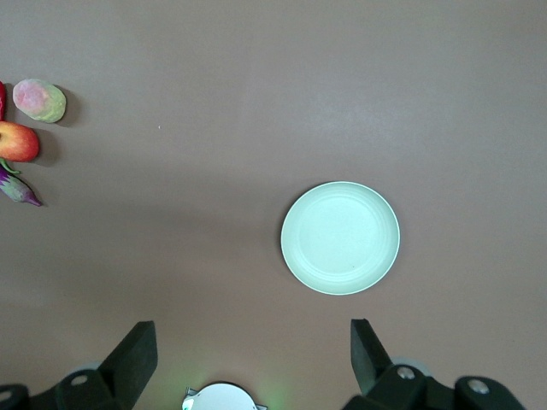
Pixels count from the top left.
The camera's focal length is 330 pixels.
In a 1x2 grid whose cells are indexed by decreasing x, which cell contains the fruit at (20, 144), column 1 or column 0? -> column 1
The fruit at (20, 144) sits toward which compass direction, west or east, if this photo was taken with the camera level and looking south? -> east
